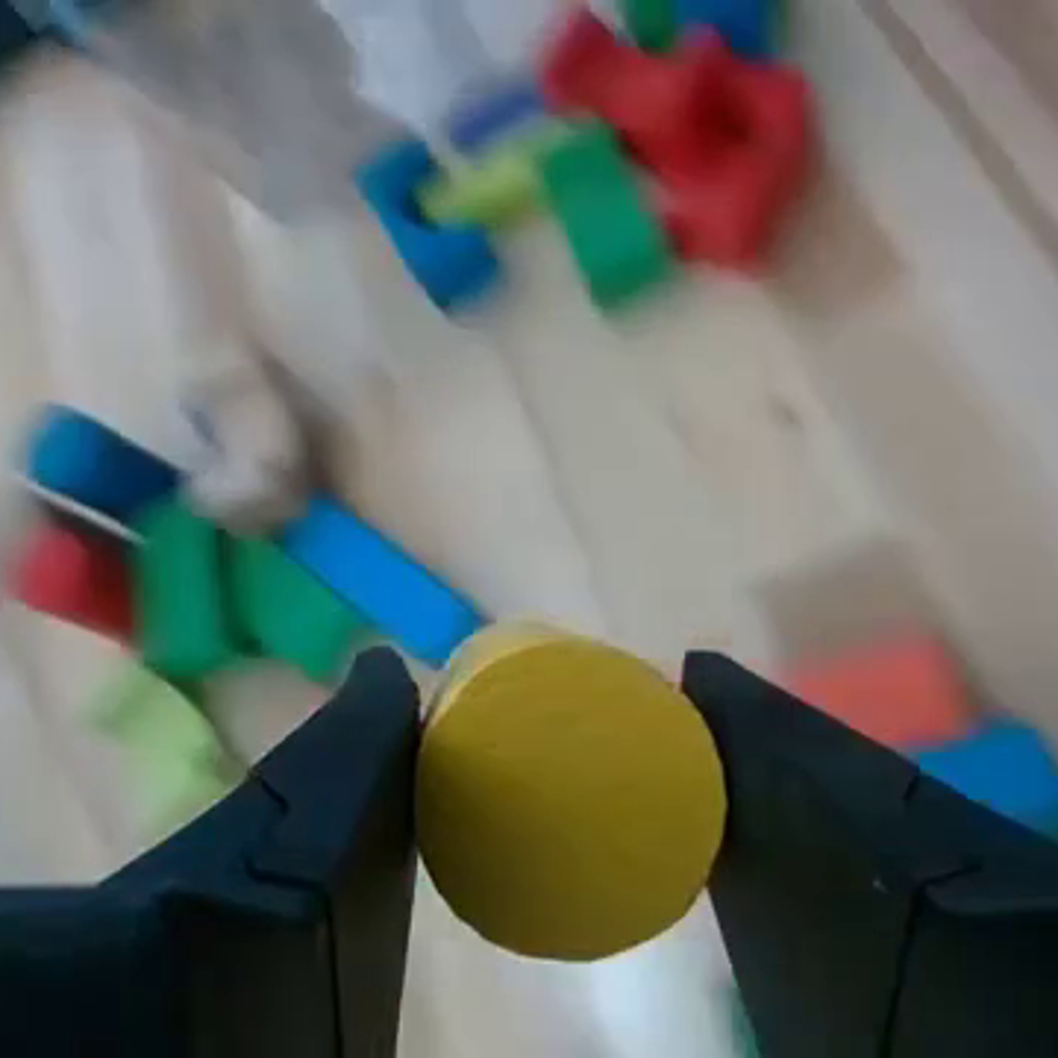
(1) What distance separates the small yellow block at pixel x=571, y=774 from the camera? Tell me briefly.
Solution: I'd say 8.5 cm.
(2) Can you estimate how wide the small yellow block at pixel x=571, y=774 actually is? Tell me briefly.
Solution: I'd put it at 2.8 cm.
